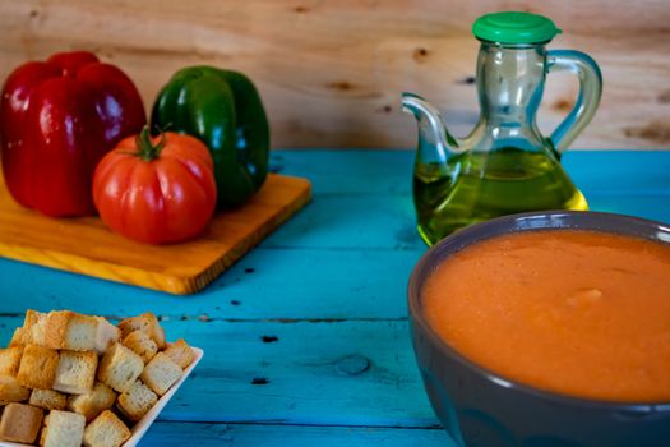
- the red tomato distance to camera: 89.8 centimeters
- depth reading for the vegetable on cutting board near column 220, row 125: 95.9 centimeters
- the olive oil depth (from camera): 88.6 centimeters
- which nearer the crouton near column 120, row 368 or pixel column 368, row 231: the crouton near column 120, row 368
- the green bottle cap depth value: 85.0 centimeters
